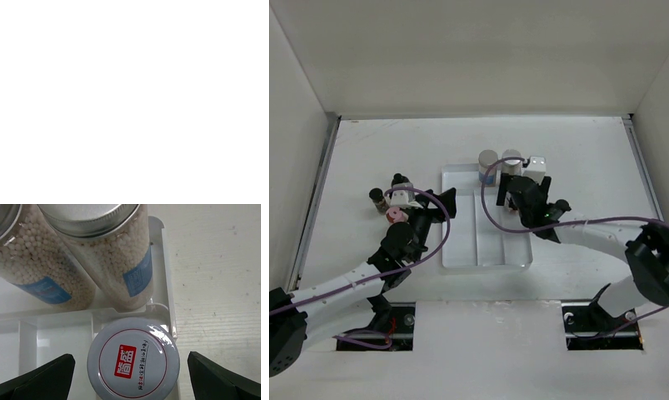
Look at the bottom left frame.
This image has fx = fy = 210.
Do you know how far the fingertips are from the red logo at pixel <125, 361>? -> around 1.6 centimeters
